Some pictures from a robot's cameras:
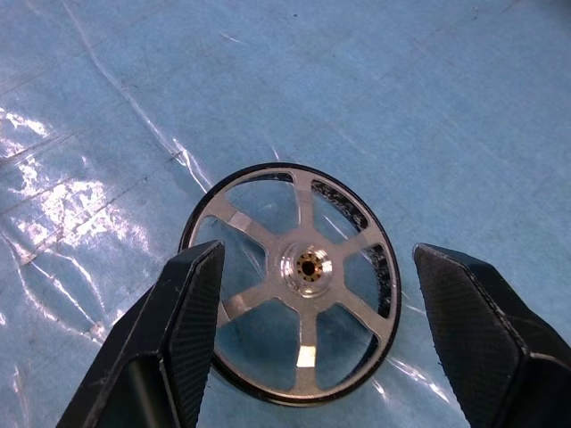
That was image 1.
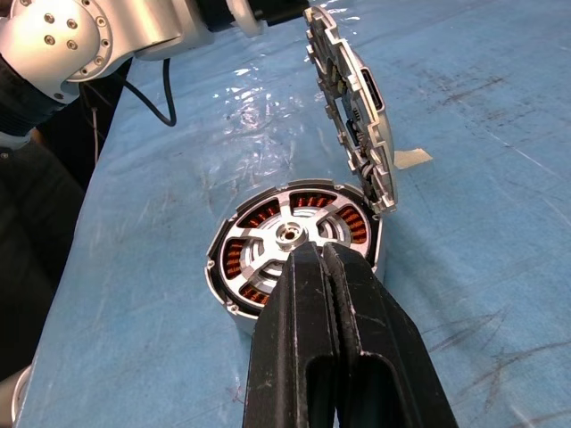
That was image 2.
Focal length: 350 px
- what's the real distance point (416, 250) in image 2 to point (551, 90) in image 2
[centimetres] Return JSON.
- {"estimate_cm": 18.6}
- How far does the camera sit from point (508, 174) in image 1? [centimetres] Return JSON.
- {"estimate_cm": 19.0}
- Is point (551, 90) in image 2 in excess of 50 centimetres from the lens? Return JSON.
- {"estimate": false}
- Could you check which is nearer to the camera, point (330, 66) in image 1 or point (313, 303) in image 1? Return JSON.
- {"estimate": "point (313, 303) in image 1"}
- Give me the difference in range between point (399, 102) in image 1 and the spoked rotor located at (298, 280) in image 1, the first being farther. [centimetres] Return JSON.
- {"estimate_cm": 8.8}
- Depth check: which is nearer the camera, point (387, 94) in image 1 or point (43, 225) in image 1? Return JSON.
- {"estimate": "point (43, 225) in image 1"}
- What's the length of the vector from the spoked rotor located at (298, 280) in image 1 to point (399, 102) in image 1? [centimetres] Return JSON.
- {"estimate_cm": 13.6}
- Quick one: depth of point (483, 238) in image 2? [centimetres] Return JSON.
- {"estimate_cm": 19.0}
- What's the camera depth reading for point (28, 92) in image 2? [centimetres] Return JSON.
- {"estimate_cm": 20.8}
